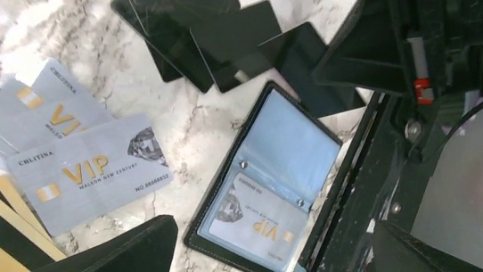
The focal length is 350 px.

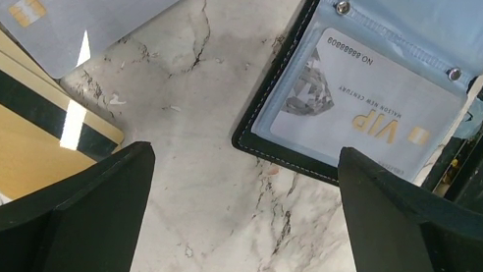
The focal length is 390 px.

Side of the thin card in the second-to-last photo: left.
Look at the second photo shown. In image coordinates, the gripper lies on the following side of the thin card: left.
